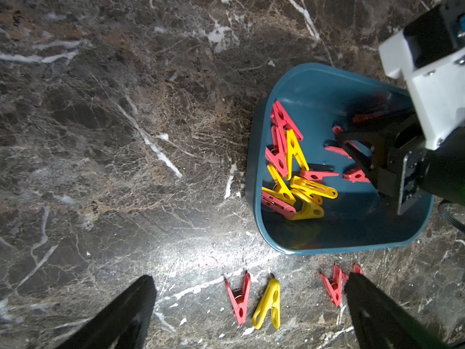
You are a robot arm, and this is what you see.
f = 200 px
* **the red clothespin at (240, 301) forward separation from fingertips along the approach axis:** 8.3cm.
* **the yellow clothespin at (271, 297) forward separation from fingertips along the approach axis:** 9.1cm.
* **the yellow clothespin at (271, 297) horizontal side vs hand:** Right.
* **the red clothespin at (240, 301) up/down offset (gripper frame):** Down by 15.0cm.
